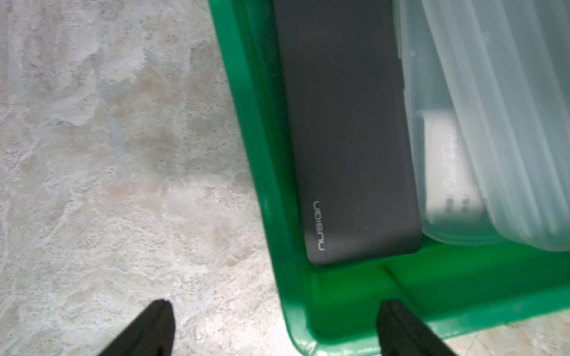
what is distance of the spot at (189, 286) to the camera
18.7 cm.
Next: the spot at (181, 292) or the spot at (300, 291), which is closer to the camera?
The spot at (300, 291).
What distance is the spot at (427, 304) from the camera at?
13.2 cm.
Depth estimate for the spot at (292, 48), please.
15.2 cm.
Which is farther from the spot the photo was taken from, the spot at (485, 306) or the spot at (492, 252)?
The spot at (492, 252).
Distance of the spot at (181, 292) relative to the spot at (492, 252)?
19.9 cm.
